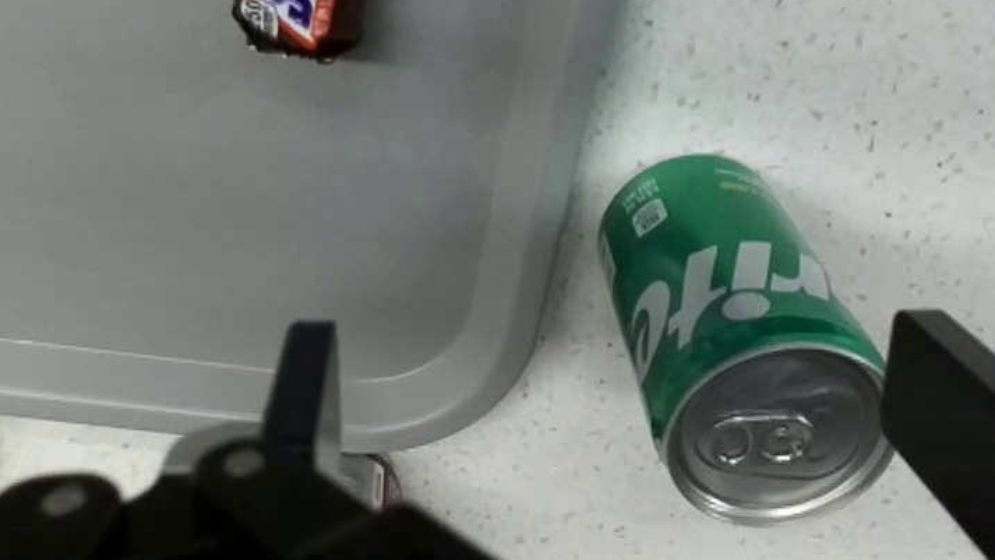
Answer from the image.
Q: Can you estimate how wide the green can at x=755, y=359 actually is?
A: Roughly 5.0 centimeters.
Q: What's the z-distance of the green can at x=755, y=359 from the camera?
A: Roughly 22.8 centimeters.
